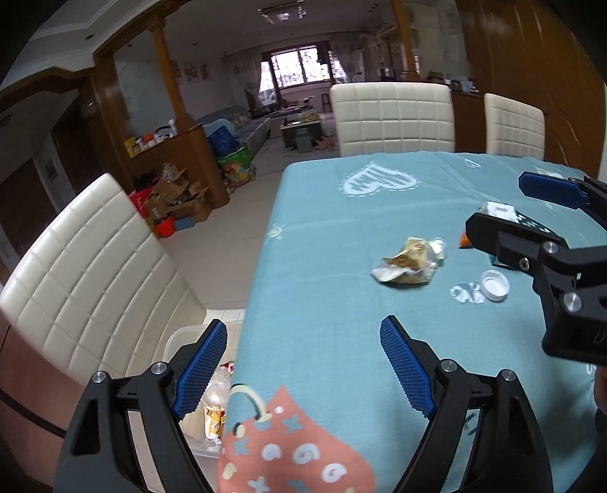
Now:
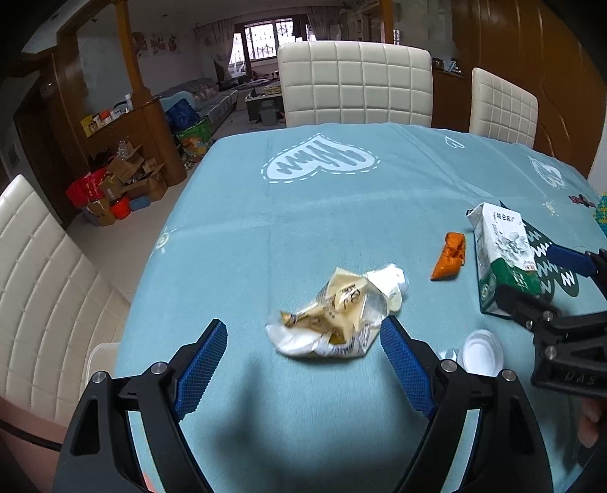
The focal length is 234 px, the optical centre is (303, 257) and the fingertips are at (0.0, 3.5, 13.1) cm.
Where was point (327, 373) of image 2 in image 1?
[409, 293]
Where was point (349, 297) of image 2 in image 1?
[417, 249]
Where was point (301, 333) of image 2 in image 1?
[394, 269]
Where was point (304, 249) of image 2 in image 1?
[384, 233]
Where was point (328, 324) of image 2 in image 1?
[408, 260]
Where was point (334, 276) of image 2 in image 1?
[408, 240]
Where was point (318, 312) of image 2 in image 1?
[403, 254]
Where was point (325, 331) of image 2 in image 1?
[407, 265]
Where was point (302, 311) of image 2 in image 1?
[394, 256]
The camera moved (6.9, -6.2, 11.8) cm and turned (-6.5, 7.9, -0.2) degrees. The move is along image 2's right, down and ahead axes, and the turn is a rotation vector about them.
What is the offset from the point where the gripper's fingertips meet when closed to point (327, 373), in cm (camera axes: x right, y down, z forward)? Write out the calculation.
Match in image 1: (409, 293)
Lens distortion: small
Corrected for the turn = (409, 293) rotated by (6.5, -7.9, 0.2) degrees = (371, 265)
Disparity in y = 265 - 373 = -108 px
Pixels from centre = 265 - 257 = 8 px
Depth = (focal length * move down - pixels from centre * move ahead) / disparity = (234 * (-6.2) - 8 * 11.8) / (-108) = (-1450.8 - 94.4) / (-108) = -1545.2 / (-108) = 14.3 cm
Right of the camera: about 1.6 cm
Down from the camera: about 7.8 cm
Offset = (right, down, depth) - fingertips = (1.6, 7.8, 14.3) - (0.0, 3.5, 13.1) = (1.6, 4.3, 1.2) cm
Would closing now pinch that exact spot? no
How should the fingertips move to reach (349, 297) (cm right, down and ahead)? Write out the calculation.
Match in image 1: (417, 249)
Lens distortion: small
Corrected for the turn = (417, 249) rotated by (6.5, -7.9, 0.2) degrees = (380, 224)
Disparity in y = 224 - 297 = -73 px
Pixels from centre = 224 - 257 = -33 px
Depth = (focal length * move down - pixels from centre * move ahead) / disparity = (234 * (-6.2) - (-33) * 11.8) / (-73) = (-1450.8 - (-389.4)) / (-73) = -1061.4 / (-73) = 14.5 cm
Right of the camera = (x - centre x) * depth / focal length = (349 - 303) * 14.5 / 234 = 2.9 cm
Down from the camera = (y - centre y) * depth / focal length = (297 - 257) * 14.5 / 234 = 2.5 cm
Offset = (right, down, depth) - fingertips = (2.9, 2.5, 14.5) - (0.0, 3.5, 13.1) = (2.9, -1.0, 1.4) cm
Would closing now pinch that exact spot? no
